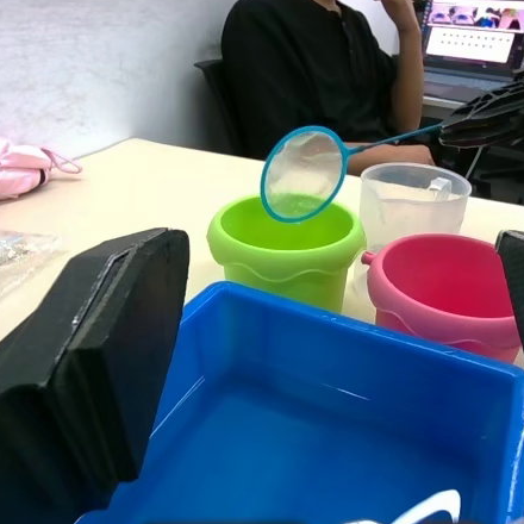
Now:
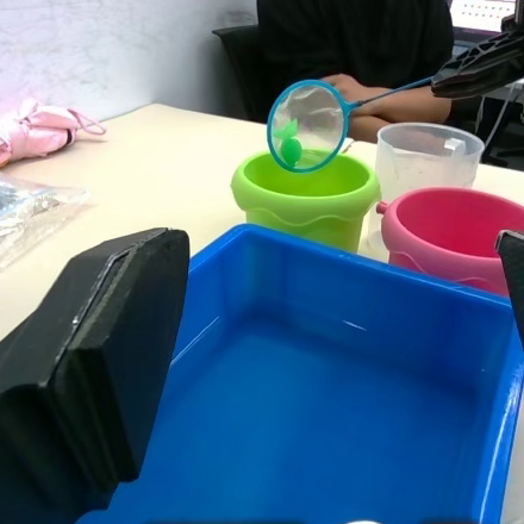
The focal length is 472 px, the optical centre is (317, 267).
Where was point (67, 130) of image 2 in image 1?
[40, 170]
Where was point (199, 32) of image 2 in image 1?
[180, 66]
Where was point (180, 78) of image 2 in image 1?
[160, 112]
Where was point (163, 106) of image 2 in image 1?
[143, 141]
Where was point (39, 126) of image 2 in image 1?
[10, 168]
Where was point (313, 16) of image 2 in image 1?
[294, 48]
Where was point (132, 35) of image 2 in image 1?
[110, 71]
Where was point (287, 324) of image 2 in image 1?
[269, 388]
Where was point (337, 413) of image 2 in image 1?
[325, 496]
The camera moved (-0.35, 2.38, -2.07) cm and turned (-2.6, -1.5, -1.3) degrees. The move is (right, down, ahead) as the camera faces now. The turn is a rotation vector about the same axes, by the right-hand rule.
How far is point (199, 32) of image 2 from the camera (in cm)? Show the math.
Same point in image 1: (180, 66)
Lens distortion: small
Without the rotation = (180, 66) rotated by (2.6, 1.5, 1.3) degrees = (195, 39)
Parallax in y = 39 - 32 = 7 px, too small to triangulate
Depth ≈ 87.0 cm
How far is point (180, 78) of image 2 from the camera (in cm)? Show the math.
Same point in image 1: (160, 112)
Lens distortion: small
Without the rotation = (160, 112) rotated by (2.6, 1.5, 1.3) degrees = (175, 86)
Parallax in y = 86 - 78 = 8 px, too small to triangulate
Depth ≈ 85.4 cm
